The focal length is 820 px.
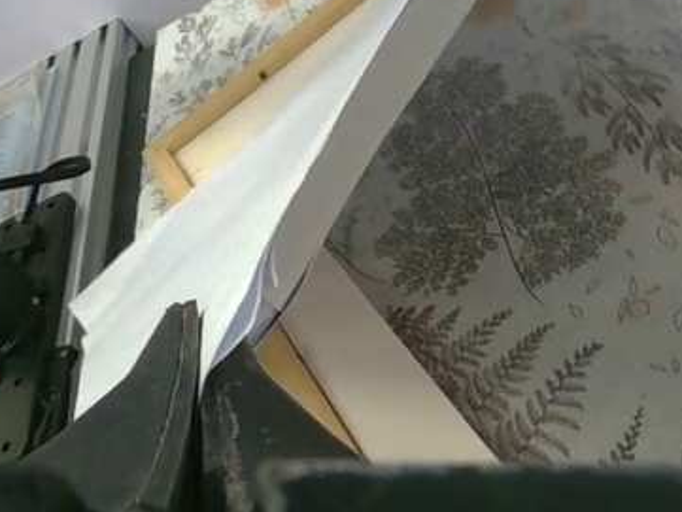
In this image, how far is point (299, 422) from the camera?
91 millimetres

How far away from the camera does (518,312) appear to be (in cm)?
33.7

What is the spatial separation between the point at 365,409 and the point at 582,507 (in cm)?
30.8

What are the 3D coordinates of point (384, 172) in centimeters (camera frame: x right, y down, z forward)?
(2.0, -4.2, 41.5)

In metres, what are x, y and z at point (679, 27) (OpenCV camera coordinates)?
(0.147, -0.101, 0.384)

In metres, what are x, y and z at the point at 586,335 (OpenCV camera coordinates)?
(0.088, 0.029, 0.319)

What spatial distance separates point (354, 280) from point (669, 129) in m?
0.144

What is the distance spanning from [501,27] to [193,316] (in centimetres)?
34.8

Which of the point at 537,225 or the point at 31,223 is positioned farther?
the point at 31,223

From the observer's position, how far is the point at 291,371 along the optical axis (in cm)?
36.1

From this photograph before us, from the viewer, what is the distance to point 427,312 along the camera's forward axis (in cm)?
35.6

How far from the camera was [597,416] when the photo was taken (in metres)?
0.300

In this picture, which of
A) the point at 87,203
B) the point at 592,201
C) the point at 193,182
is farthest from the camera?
the point at 87,203

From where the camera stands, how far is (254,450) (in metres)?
0.082

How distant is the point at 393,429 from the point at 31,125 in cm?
43.5

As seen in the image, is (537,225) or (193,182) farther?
(193,182)

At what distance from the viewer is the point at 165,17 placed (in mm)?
677

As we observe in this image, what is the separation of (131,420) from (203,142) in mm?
416

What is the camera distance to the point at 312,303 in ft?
1.263

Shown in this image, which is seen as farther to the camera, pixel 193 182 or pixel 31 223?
pixel 31 223

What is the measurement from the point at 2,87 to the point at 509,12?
47.0 centimetres

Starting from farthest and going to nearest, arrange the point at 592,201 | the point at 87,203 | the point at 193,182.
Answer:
the point at 87,203
the point at 193,182
the point at 592,201

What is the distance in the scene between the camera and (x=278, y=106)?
1.563ft
